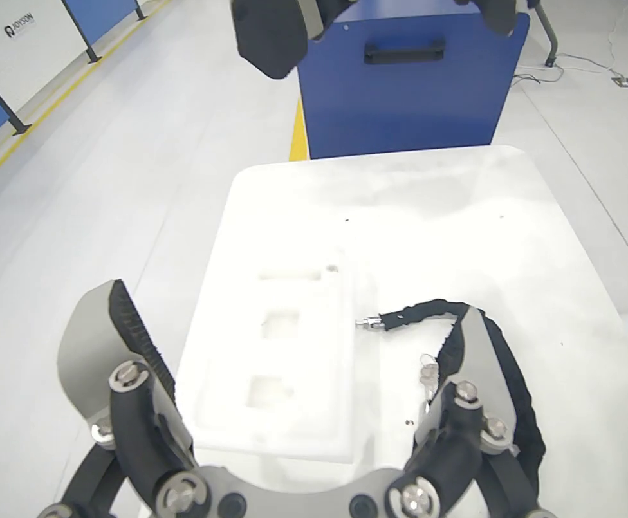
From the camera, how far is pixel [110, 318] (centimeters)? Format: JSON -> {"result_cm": 9.1}
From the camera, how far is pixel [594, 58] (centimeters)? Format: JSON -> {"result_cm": 209.4}
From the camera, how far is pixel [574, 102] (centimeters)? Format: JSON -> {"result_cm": 179.3}
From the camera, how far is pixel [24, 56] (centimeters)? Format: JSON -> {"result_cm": 260.3}
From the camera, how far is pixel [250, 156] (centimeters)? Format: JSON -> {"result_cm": 180.3}
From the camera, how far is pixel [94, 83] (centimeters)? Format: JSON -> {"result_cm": 296.1}
